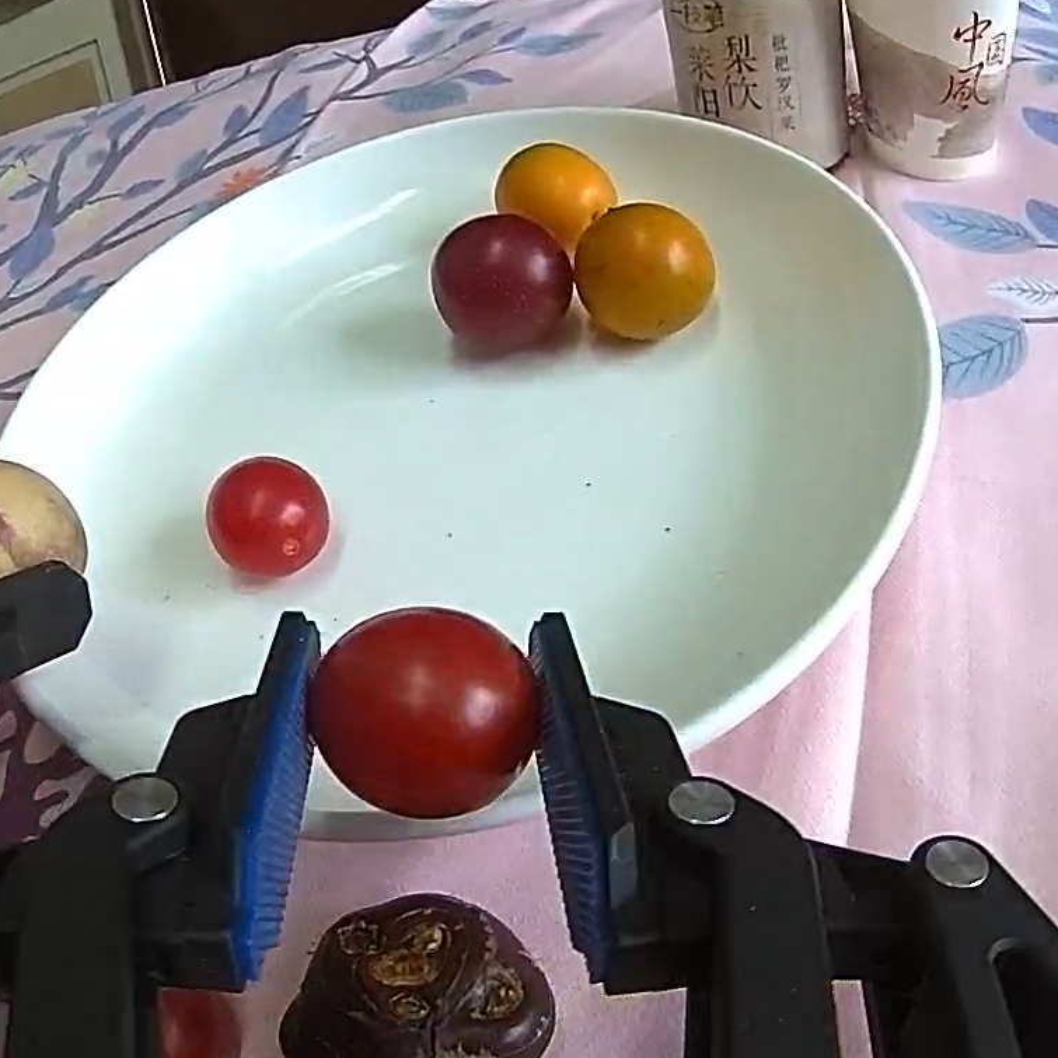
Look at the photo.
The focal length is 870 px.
Which is the more compact object in reality, the paper cup at (933, 42) or the small red tomato at (268, 514)? The small red tomato.
In the frame, is the drink can at (758, 35) to the right or to the left of the small red tomato at (268, 514)? Right.
If the robot picked up the small red tomato at (268, 514), would it need to carry it left or right to reach the paper cup at (933, 42)? Right.
in the frame, does the dark red plum at (502, 283) sit left or right of the drink can at (758, 35)? Left.
In the robot's view, is the dark red plum at (502, 283) wider than 8cm? True or false? False.
Which direction in the image, down or up, should the dark red plum at (502, 283) be moved toward the paper cup at (933, 42)? Up.
